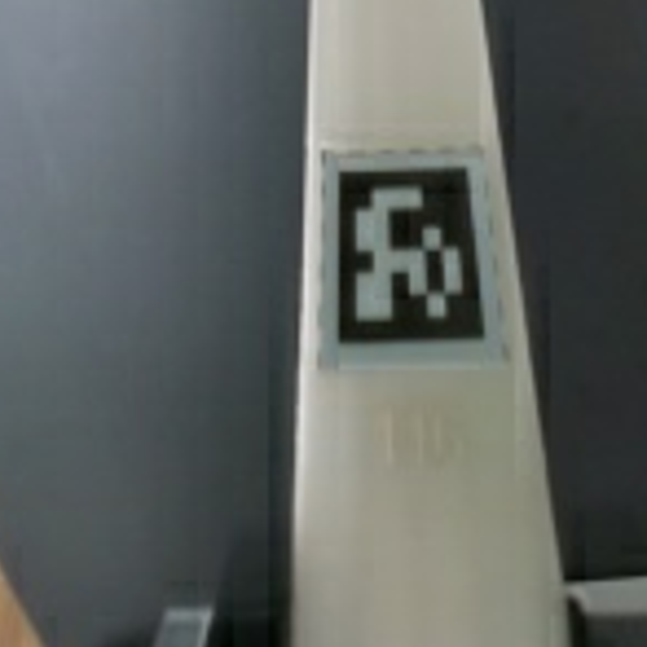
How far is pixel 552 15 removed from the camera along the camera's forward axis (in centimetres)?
26.3

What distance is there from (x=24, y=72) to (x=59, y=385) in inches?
4.52

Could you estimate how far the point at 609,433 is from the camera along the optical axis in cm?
36.7

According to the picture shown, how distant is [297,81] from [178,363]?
0.122 meters

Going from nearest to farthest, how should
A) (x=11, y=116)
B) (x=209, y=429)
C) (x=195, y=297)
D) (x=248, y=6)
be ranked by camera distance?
(x=248, y=6) < (x=11, y=116) < (x=195, y=297) < (x=209, y=429)

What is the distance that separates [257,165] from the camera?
0.306m

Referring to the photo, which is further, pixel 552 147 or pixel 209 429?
pixel 209 429

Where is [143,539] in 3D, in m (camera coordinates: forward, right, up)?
(0.438, -0.109, -0.074)

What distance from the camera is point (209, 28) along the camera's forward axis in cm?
27.8

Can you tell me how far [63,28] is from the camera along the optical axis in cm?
28.4

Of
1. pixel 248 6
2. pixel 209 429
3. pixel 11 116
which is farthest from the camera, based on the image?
pixel 209 429

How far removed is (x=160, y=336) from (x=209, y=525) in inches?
3.79

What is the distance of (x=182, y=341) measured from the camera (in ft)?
1.174

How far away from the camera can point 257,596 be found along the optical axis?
45.9cm

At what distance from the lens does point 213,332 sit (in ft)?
1.159

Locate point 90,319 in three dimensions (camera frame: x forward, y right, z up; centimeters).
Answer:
(35.5, -11.5, 0.1)

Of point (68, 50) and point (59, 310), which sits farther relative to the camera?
point (59, 310)

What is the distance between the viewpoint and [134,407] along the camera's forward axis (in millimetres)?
383

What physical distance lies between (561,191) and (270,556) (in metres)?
0.227

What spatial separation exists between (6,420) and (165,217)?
134 millimetres

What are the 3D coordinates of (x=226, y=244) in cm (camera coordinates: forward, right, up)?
(32.7, -4.5, 2.1)

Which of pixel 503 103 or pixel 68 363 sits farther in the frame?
pixel 68 363

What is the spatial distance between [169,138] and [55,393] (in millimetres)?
127
